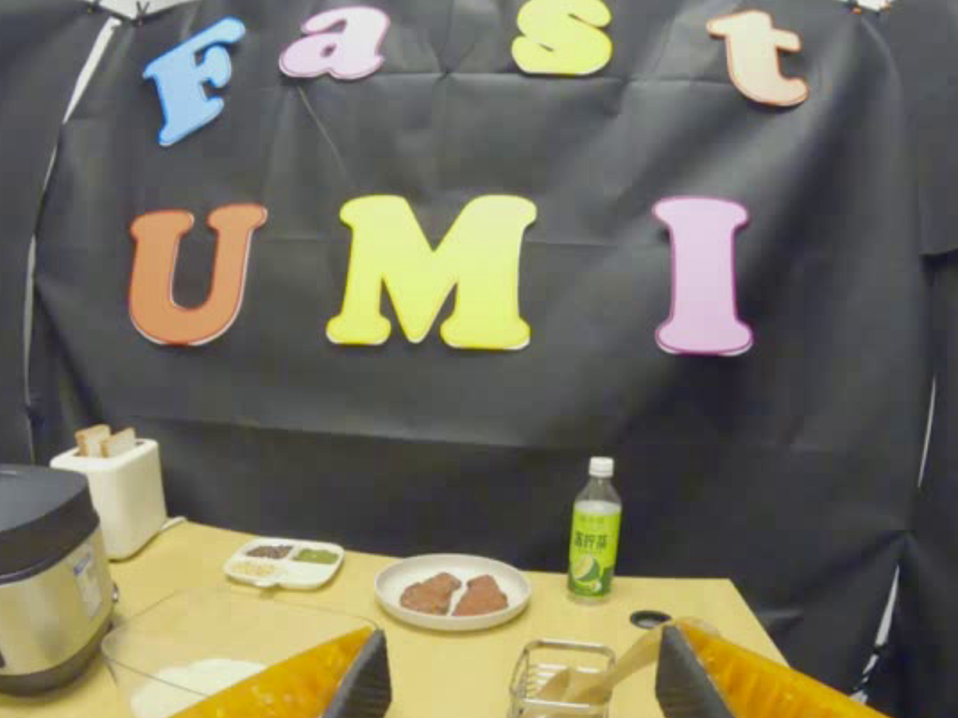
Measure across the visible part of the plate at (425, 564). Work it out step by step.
Actual span ~ 20.1 cm
Edges: (376, 592), (529, 592)
Span in the image = 529 - 376 = 153 px
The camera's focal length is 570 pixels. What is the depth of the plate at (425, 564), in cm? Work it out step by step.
Distance = focal length * actual span / span in the image = 570 * 20.1 / 153 = 74.9 cm
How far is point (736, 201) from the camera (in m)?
0.887
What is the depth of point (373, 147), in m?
0.950
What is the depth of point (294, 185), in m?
0.957
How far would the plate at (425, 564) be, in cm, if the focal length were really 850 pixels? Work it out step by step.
Distance = focal length * actual span / span in the image = 850 * 20.1 / 153 = 111.7 cm
